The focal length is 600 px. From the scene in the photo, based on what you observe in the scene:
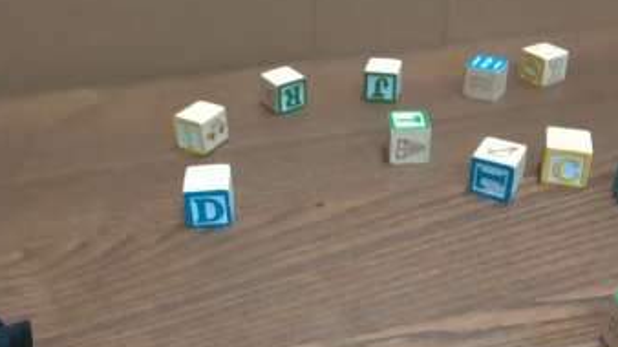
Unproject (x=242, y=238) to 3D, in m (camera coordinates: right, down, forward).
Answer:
(-0.043, 0.041, 0.385)

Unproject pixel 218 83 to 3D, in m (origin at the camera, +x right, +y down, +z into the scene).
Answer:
(-0.091, -0.091, 0.593)

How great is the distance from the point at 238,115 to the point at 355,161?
0.131m

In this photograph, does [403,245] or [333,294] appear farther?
[403,245]

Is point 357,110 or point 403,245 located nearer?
point 403,245

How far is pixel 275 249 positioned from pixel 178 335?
83 millimetres

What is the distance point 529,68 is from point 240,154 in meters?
0.289

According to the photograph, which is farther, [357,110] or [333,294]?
[357,110]

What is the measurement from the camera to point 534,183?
0.425 m

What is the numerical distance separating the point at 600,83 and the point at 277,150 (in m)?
0.321

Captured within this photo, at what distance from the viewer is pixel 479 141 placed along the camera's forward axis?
0.477 m

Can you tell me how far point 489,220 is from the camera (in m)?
0.392

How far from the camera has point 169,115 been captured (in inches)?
21.14

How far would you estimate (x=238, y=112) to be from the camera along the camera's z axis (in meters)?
0.538

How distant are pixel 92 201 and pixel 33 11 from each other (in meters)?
0.248

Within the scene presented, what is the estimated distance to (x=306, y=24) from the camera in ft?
2.034

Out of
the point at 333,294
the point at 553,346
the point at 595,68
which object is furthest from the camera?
the point at 595,68

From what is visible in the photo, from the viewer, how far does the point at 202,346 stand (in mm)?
313

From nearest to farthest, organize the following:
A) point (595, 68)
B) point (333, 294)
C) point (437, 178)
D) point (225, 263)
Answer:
point (333, 294) → point (225, 263) → point (437, 178) → point (595, 68)

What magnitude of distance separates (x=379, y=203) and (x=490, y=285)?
9.9cm

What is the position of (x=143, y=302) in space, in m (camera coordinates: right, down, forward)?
(-0.094, 0.073, 0.341)

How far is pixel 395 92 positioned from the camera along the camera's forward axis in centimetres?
53.5

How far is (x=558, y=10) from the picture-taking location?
0.673m
